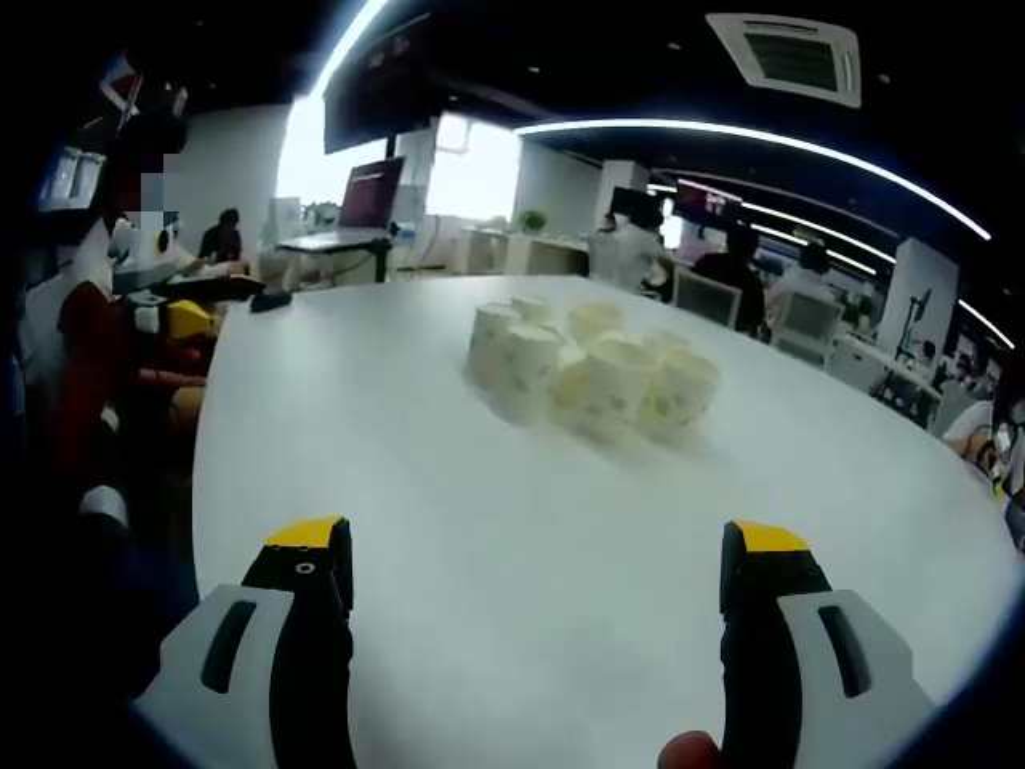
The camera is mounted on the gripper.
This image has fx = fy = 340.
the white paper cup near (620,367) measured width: 6cm
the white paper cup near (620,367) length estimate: 10cm
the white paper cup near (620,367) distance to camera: 28cm
